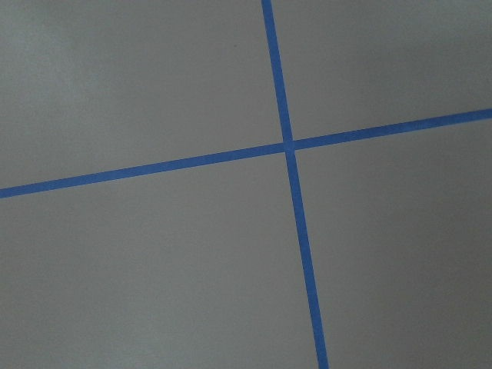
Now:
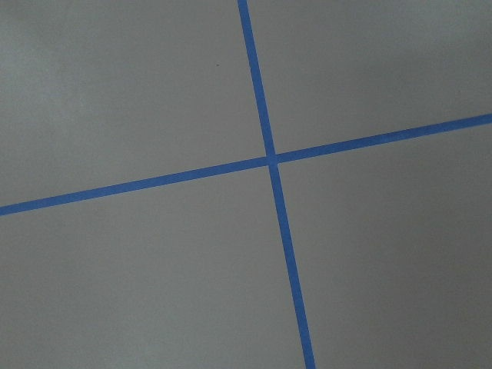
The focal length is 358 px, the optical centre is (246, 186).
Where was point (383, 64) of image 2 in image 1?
[409, 49]
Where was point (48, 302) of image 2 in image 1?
[56, 286]
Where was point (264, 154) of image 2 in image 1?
[280, 141]
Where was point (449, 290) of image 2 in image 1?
[468, 286]
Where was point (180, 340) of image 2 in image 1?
[189, 329]
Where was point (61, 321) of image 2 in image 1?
[69, 306]
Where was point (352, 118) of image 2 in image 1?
[374, 105]
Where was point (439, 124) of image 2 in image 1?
[464, 113]
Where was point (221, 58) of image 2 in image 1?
[238, 39]
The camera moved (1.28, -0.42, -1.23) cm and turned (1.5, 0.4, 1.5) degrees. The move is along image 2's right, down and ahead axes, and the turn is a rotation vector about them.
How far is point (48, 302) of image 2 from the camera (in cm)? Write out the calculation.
Same point in image 1: (56, 286)
Lens distortion: small
Without the rotation = (56, 286) rotated by (-1.5, -0.4, -1.5) degrees = (54, 302)
Shift in x = 54 − 48 = 6 px, too small to triangulate
Estimated depth ≈ 39.4 cm
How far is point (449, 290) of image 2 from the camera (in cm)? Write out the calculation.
Same point in image 1: (468, 286)
Lens distortion: small
Without the rotation = (468, 286) rotated by (-1.5, -0.4, -1.5) degrees = (469, 290)
Shift in x = 469 − 449 = 20 px
Pixels from centre = 469 − 246 = 223 px
Depth = (focal length × move right − pixels from centre × move ahead) / shift = (358 × 1.28 − 223 × (-1.23)) / 20 = (458.24 − (-274.29)) / 20 = 732.53 / 20 = 36.6 cm
